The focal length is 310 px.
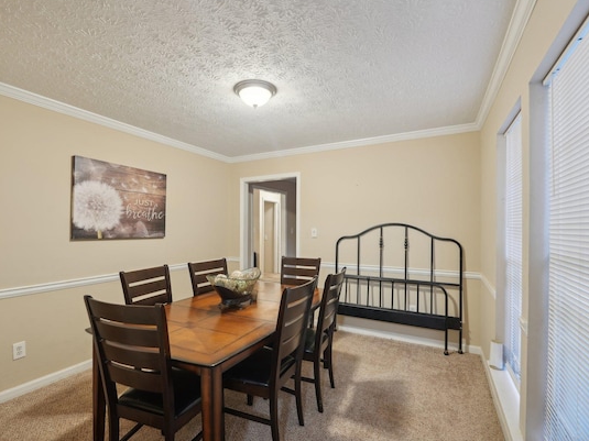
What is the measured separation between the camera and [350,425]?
2.03 m

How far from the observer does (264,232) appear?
6519 mm

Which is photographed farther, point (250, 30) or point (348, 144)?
point (348, 144)

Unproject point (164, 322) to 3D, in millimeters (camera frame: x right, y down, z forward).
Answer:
(-547, 429, 1278)

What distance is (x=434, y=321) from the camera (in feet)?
10.4

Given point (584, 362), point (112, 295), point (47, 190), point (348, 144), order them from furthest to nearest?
point (348, 144) > point (112, 295) > point (47, 190) > point (584, 362)

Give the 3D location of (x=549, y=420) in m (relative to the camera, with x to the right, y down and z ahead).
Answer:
(1.17, 0.93, 1.52)

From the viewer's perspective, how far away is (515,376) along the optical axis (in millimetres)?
2219

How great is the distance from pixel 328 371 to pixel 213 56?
2535 millimetres

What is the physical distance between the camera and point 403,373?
2.77m

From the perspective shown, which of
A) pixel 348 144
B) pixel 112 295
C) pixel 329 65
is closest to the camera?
pixel 329 65

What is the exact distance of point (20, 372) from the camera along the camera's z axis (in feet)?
7.52

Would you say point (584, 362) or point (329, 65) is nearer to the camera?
point (584, 362)

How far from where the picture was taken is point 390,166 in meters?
3.67

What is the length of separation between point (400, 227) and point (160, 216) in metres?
2.75

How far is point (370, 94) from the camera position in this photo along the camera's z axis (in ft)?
8.17

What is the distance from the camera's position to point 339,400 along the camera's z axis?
7.55 feet

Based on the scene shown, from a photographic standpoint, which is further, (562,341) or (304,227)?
(304,227)

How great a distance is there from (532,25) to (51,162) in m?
3.31

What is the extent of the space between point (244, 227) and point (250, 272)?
7.77 ft

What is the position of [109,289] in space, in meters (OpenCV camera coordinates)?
(-1.82, 0.68, 2.97)

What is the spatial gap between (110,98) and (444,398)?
3.50 meters

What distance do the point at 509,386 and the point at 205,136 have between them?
3561mm
